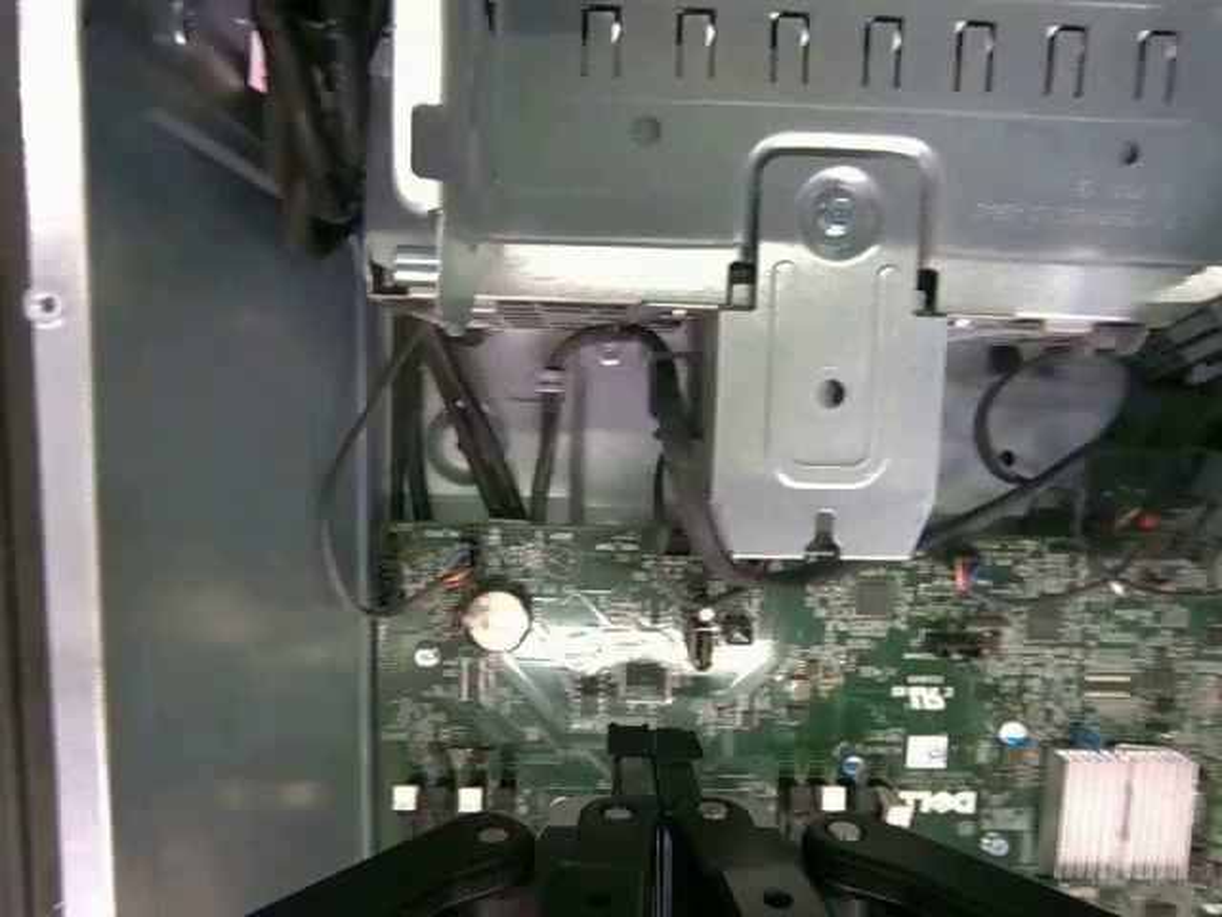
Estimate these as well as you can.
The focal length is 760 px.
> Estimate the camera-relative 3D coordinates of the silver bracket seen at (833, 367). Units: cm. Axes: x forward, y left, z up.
(16.0, -4.7, 2.1)
